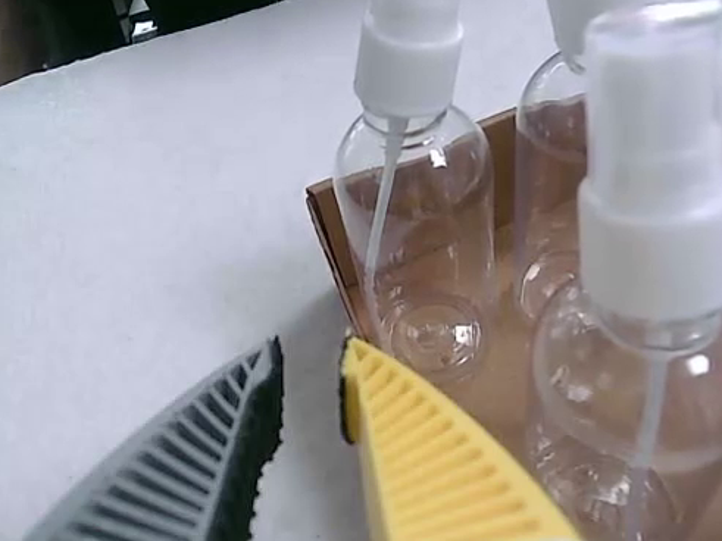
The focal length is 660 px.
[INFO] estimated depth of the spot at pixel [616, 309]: 0.104 m
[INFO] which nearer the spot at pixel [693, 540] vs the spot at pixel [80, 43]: the spot at pixel [693, 540]
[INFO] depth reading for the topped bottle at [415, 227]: 0.169 m
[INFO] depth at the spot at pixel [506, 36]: 0.333 m
